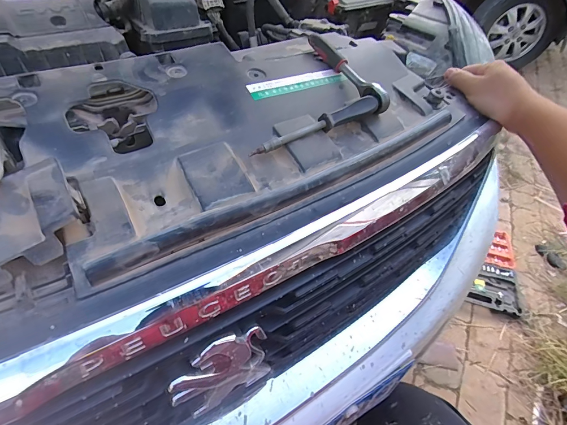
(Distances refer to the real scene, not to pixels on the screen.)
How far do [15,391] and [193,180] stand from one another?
7.39 inches

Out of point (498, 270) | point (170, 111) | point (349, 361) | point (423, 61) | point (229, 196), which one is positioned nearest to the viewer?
point (229, 196)

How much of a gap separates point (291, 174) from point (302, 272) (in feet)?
0.315

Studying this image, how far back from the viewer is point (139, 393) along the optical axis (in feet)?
0.816

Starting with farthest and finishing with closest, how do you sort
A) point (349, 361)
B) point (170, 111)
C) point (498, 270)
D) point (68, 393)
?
1. point (498, 270)
2. point (349, 361)
3. point (170, 111)
4. point (68, 393)

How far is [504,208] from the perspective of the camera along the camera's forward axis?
4.827 feet

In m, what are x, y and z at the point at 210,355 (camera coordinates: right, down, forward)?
(-0.059, 0.114, 0.266)

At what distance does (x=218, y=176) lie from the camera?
30.4 centimetres

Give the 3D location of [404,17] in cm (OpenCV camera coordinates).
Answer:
(24.3, -39.3, 68.6)

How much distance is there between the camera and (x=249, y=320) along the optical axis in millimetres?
294

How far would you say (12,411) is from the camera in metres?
0.195

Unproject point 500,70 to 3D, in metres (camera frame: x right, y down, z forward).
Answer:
(0.279, -0.183, 0.443)

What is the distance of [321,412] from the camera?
0.364 m

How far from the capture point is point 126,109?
0.359m

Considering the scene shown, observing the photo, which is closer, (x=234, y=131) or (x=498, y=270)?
(x=234, y=131)

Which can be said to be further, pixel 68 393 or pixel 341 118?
pixel 341 118

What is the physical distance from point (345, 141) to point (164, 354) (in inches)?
10.88

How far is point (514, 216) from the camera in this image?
146.7cm

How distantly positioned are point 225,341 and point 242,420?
0.120 meters

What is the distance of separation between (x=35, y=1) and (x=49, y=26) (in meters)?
0.053

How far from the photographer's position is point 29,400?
0.199 m

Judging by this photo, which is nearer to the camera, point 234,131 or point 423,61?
point 234,131

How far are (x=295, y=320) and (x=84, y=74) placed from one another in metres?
0.324
